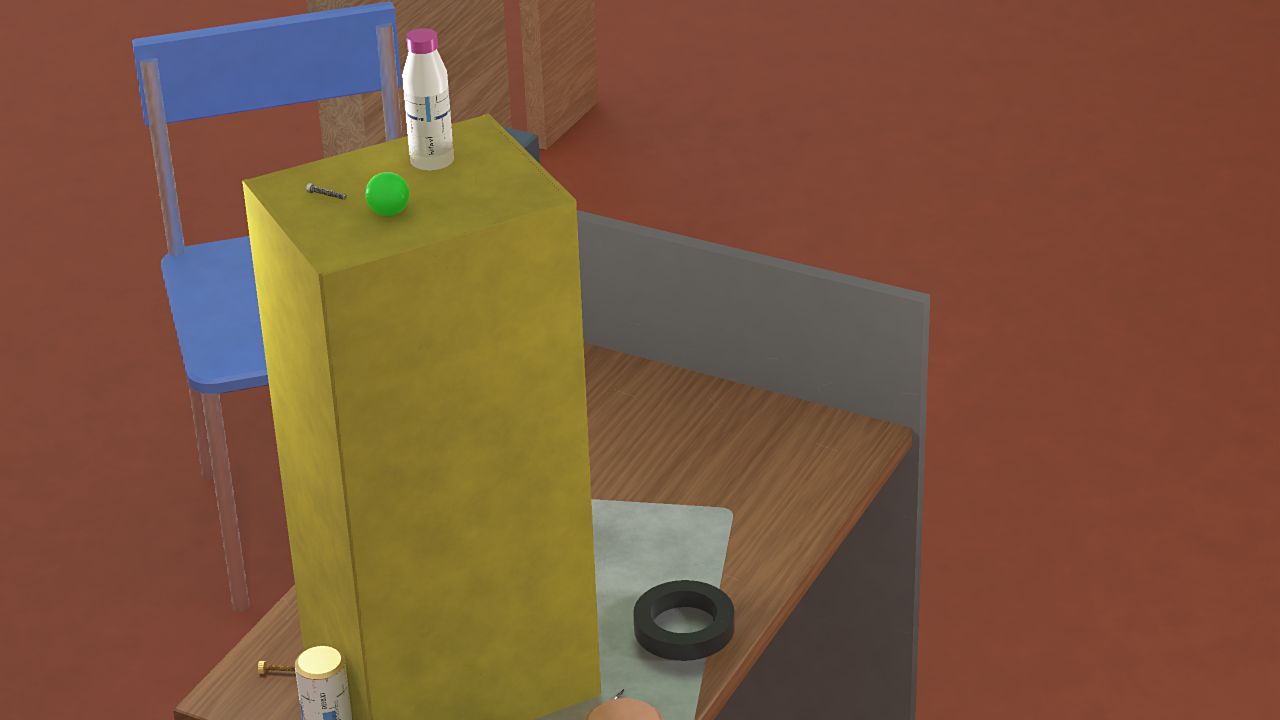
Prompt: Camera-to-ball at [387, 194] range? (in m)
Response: 2.59m

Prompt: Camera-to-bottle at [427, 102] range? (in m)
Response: 2.65m

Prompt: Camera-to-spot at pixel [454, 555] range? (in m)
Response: 2.78m

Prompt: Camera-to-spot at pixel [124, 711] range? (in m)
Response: 4.21m

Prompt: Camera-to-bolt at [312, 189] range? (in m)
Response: 2.66m

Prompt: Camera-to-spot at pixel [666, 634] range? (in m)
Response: 3.03m

